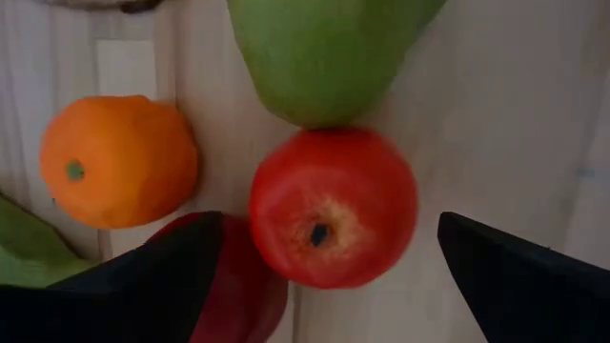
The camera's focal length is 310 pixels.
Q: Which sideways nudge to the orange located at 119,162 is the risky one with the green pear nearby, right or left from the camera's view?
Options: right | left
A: right
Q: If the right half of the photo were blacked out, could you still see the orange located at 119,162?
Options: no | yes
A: yes
